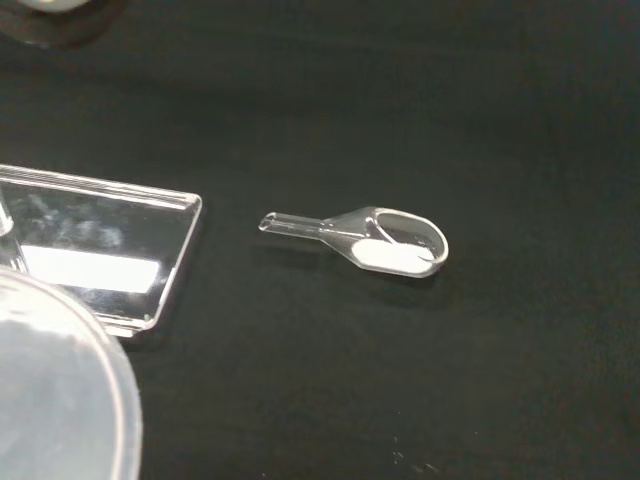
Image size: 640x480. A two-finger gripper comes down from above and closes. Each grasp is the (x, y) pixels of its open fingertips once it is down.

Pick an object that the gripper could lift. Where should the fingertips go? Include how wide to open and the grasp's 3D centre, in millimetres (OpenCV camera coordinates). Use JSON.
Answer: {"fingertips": [[351, 287], [363, 204]], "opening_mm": 65, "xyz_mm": [20, 1, 349]}

